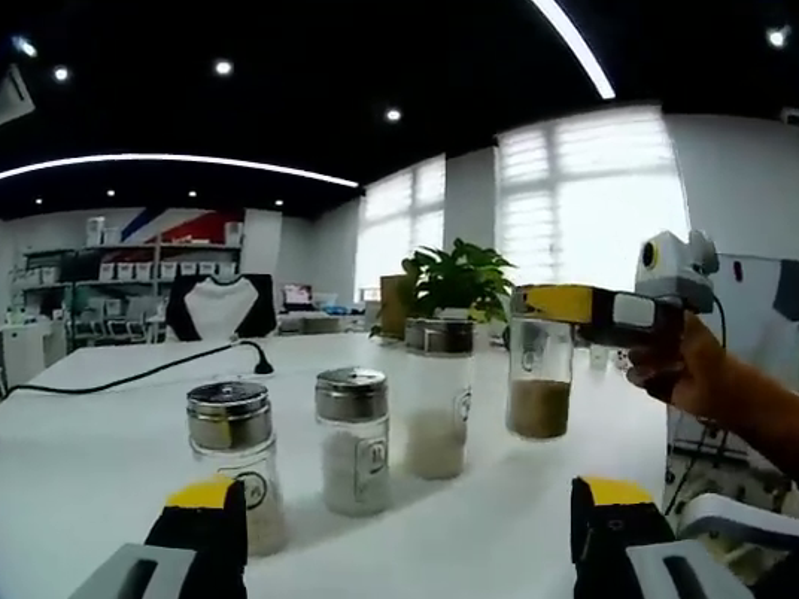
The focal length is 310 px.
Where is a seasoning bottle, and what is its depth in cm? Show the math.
Location: (349, 394)
Edges: (322, 443), (387, 440)
Apparent size = √((387 − 322)² + (443 − 440)²) = 65 px
Real size ≈ 3.8 cm
Depth = focal length × real size ÷ apparent size = 310 × 3.8 ÷ 65 = 18.1 cm
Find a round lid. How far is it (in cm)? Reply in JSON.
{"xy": [227, 400], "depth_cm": 12.2}
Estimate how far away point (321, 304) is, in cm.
348.3
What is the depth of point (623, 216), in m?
1.775
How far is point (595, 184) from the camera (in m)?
1.892
